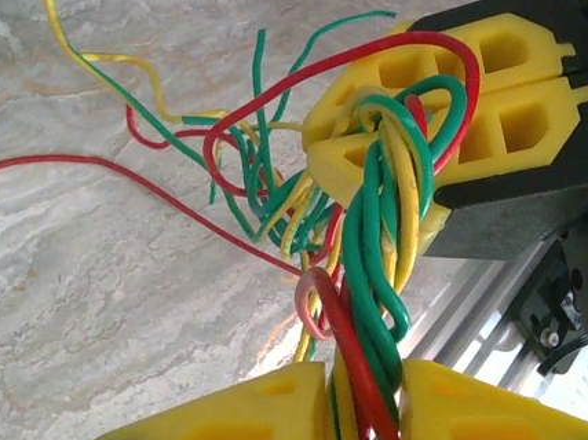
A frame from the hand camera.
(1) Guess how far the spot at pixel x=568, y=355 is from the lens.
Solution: ~38.7 cm.
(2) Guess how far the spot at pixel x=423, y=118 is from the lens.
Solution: ~10.5 cm.
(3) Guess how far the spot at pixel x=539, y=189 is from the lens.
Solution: ~10.5 cm.
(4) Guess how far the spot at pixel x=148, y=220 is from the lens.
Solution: ~28.0 cm.
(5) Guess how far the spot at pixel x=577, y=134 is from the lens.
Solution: ~10.5 cm.
